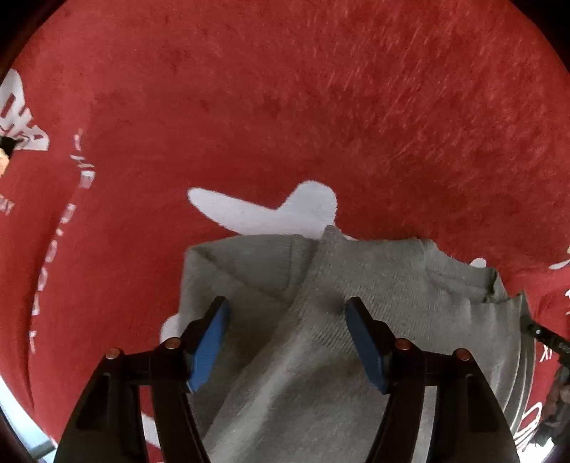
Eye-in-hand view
**For this image, determine the depth of pixel (417,285). Answer in meters. Round it. Answer in a sentence.**
Its depth is about 0.15 m.

**How far back from the lens is pixel (358,324) (meters)? Round it. Tell me briefly.**
About 0.10 m.

**Depth of pixel (443,271) from the viewer (meters)? Round it. Tell me briefly.**
Estimated at 0.16 m.

**Guess how far pixel (385,176) is from the lens. Answer in meters. Round it. Answer in a sentence.**
The camera is 0.15 m from pixel (385,176).

**How far is pixel (431,181) from me, looking through this camera (meters)? Round it. Tell me briefly.**
0.14 m or so.

**Guess how far pixel (245,124) is from the lens. Answer in meters. Round it. Answer in a sentence.**
The depth is 0.14 m.

**I'm checking: pixel (109,261) further than 0.11 m from the camera? Yes or no?**
Yes.

